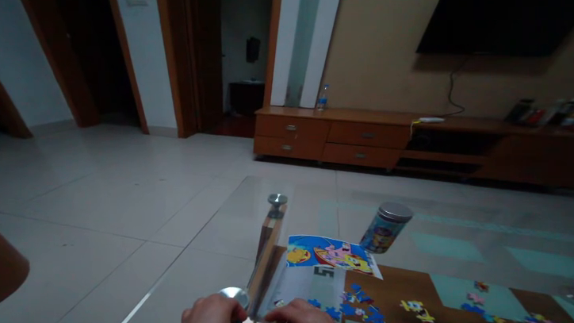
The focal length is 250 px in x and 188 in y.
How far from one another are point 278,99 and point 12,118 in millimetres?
2111

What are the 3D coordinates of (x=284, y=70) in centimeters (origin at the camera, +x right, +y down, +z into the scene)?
(-3.7, -80.5, 191.8)

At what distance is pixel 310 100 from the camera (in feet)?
6.646

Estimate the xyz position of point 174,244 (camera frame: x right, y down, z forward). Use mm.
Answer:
(-465, 449, 914)

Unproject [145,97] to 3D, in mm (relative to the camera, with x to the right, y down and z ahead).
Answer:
(-1223, -720, 2180)

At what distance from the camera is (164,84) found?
2.130 m

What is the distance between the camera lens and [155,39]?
1.967m

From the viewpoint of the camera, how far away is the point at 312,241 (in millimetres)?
454

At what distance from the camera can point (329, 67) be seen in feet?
6.231

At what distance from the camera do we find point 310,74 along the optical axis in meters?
1.923

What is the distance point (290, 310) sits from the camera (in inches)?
10.57

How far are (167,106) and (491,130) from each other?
2286 mm

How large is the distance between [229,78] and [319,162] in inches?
73.15

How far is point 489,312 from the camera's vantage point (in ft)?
1.171

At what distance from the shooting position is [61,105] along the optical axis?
7.039 ft

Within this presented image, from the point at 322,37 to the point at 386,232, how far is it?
1803 millimetres
